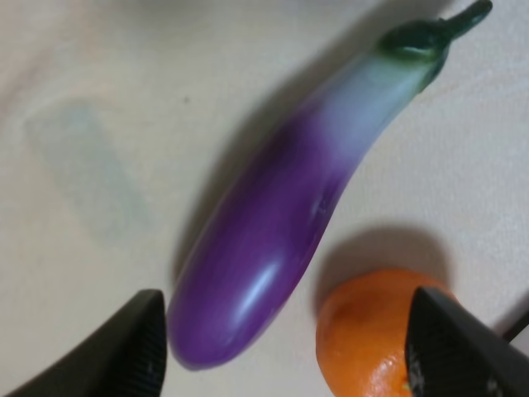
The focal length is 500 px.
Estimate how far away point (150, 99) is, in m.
0.201
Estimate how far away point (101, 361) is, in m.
0.081
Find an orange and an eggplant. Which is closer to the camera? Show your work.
Orange: pixel (376, 335), depth ≈ 19.9 cm
Eggplant: pixel (284, 203), depth ≈ 16.9 cm
Compare the depths: 16.9 < 19.9
Closer: eggplant
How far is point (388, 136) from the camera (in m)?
0.202
